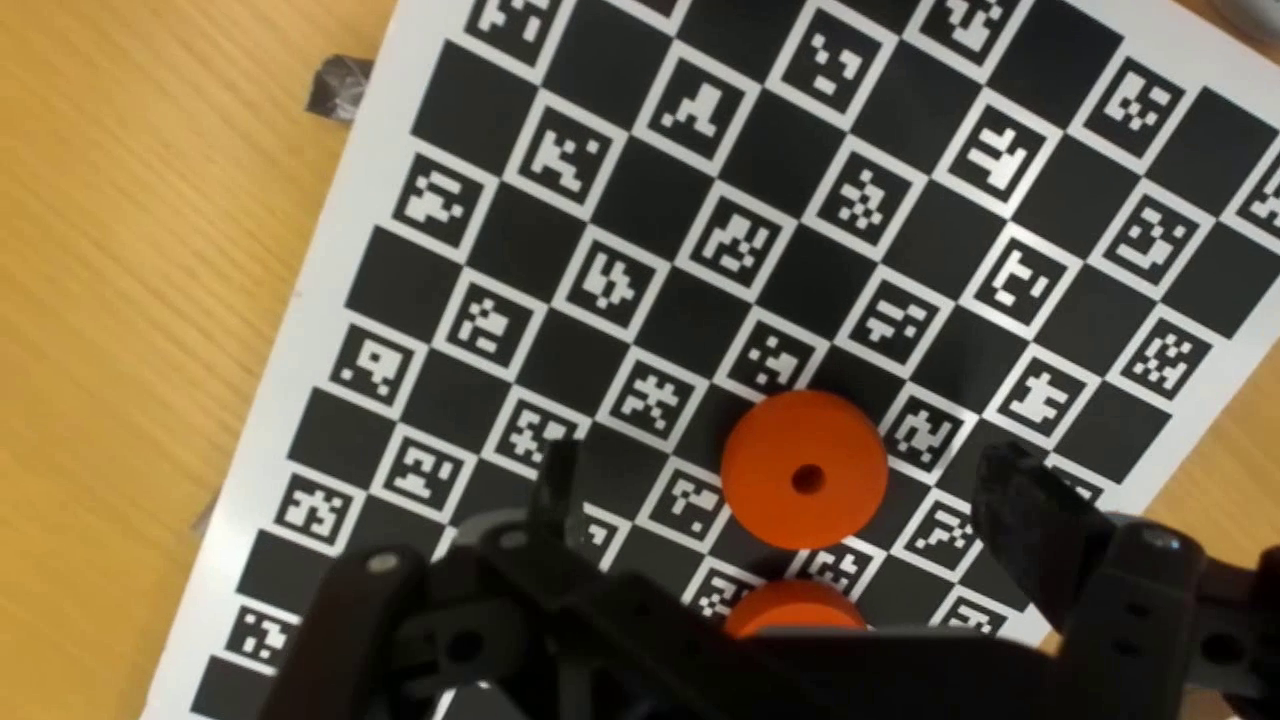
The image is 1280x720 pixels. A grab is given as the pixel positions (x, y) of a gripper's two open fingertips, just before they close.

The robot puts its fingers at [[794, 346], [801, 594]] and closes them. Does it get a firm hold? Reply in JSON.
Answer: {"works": false, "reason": "slips"}

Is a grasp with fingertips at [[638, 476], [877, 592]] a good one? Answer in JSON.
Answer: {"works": false, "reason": "slips"}

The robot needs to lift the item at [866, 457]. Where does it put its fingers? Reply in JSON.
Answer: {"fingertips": [[684, 516], [918, 403]]}

